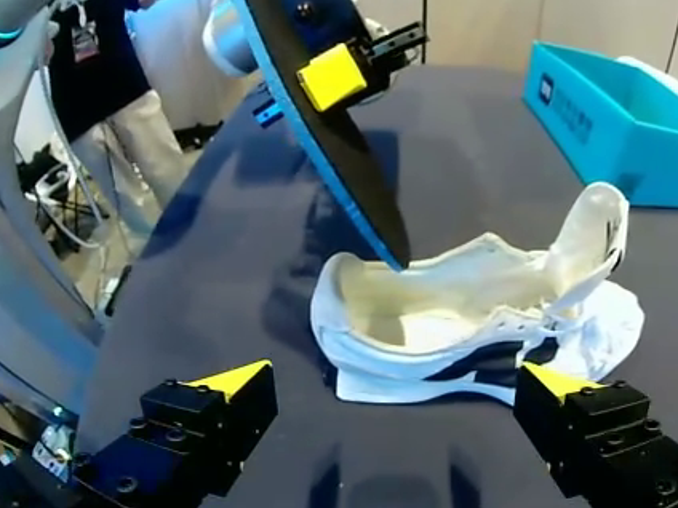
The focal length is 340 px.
Prompt: Depth estimate for the point at (550, 219), please. (Unit: millimetres) Answer in a sentence.
Response: The point at (550, 219) sits about 360 millimetres away.

Prompt: Can you measure the point at (350, 210) to the point at (227, 307)? (Unit: millimetres) Tell me briefly.
Response: Roughly 253 millimetres.

Prompt: The point at (227, 307) is how far from the camera? (Unit: millimetres) Answer in a sentence.
Response: It's about 342 millimetres away.

Prompt: Which of the point at (446, 24) or the point at (488, 444) is the shorter distance from the camera? Answer in a sentence.
Response: The point at (488, 444) is nearer.

Prompt: Which one is more distant from the lens: the point at (350, 210) or the point at (311, 388)? Answer in a sentence.
Response: The farther one is the point at (311, 388).

Prompt: In this picture, how far from the camera is the point at (648, 48)? (Unit: millimetres) Tell me briefly.
Response: About 940 millimetres.

Prompt: How far is it from the point at (311, 388) over to the point at (550, 219)? (Unit: millimetres) Tell me briefly.
Response: Roughly 342 millimetres in a straight line.

